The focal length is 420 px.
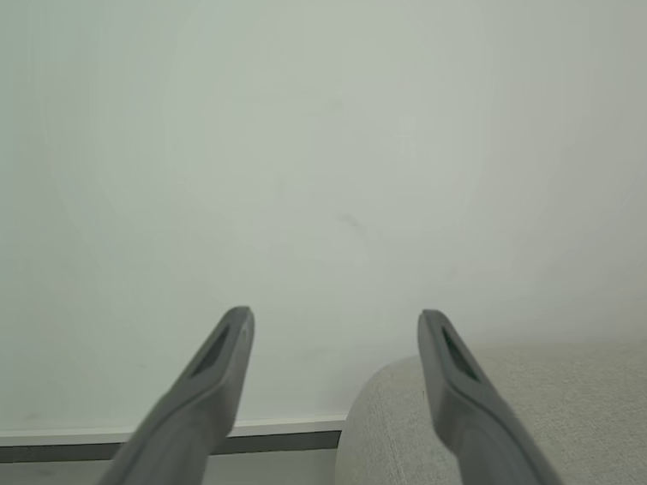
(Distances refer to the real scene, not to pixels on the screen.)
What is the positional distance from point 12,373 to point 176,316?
0.296 meters

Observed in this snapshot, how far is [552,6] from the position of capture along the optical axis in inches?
21.97

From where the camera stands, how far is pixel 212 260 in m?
0.637

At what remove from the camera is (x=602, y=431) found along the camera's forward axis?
0.291 metres

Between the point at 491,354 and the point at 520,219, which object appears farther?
the point at 520,219

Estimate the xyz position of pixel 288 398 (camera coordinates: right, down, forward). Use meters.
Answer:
(-0.063, 0.274, 0.715)

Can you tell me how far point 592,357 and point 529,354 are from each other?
2.34 inches

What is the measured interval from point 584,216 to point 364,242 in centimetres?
34.4

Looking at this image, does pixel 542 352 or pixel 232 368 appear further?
pixel 542 352

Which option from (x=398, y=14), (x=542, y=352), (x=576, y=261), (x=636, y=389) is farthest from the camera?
(x=576, y=261)

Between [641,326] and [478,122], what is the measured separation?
47.5cm

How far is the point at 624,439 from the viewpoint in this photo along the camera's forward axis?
0.281 metres

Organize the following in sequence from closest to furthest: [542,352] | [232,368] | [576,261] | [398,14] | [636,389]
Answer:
[232,368], [636,389], [542,352], [398,14], [576,261]

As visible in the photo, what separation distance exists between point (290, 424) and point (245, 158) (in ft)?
1.505

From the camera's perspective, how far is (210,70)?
0.569 m

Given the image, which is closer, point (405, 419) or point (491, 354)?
point (405, 419)

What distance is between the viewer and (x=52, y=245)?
2.039 ft

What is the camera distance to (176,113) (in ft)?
1.904

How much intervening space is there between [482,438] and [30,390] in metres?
0.836

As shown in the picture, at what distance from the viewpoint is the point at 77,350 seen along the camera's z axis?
2.196 feet

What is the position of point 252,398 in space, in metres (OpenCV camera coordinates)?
(-0.126, 0.272, 0.712)

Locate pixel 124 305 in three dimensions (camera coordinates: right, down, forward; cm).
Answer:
(-30.8, 9.8, 65.2)

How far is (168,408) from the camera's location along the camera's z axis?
0.075 metres
